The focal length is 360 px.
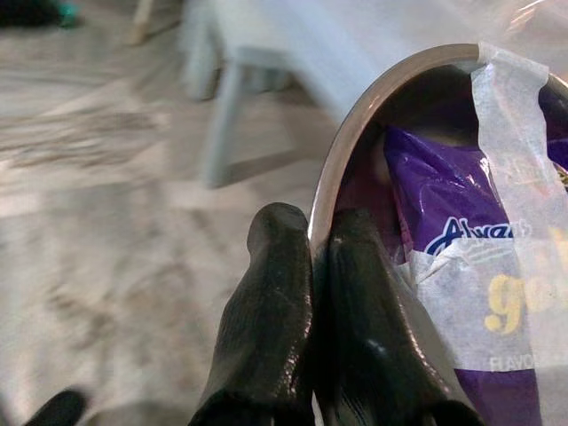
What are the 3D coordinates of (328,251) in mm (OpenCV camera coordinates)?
(10, 9, 78)

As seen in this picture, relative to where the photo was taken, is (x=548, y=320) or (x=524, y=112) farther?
(x=524, y=112)

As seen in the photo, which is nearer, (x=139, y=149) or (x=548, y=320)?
(x=548, y=320)

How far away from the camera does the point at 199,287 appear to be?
2.927ft

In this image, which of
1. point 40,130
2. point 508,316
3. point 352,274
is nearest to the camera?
point 352,274

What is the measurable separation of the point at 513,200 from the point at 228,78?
0.813m

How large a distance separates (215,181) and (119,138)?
33.2 cm

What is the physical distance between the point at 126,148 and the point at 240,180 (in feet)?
1.152

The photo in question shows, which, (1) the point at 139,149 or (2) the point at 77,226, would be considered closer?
(2) the point at 77,226

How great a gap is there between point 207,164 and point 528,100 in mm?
945

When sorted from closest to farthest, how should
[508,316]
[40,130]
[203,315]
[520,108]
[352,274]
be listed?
[352,274] → [508,316] → [520,108] → [203,315] → [40,130]

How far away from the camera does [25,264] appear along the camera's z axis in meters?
0.819

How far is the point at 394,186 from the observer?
0.119 meters

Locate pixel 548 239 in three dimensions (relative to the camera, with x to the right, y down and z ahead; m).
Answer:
(0.079, 0.008, 0.107)

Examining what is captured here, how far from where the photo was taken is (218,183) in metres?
1.073

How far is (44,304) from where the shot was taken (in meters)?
0.782

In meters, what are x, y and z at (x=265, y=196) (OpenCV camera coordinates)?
(-0.054, -0.045, 1.117)

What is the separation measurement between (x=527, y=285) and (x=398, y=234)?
0.120ft

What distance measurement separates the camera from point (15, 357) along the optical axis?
70.7cm

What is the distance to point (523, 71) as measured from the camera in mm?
124

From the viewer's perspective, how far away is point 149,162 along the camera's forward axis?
3.511 feet

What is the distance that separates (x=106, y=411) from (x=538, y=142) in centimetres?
82.0

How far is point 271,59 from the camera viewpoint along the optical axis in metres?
0.823
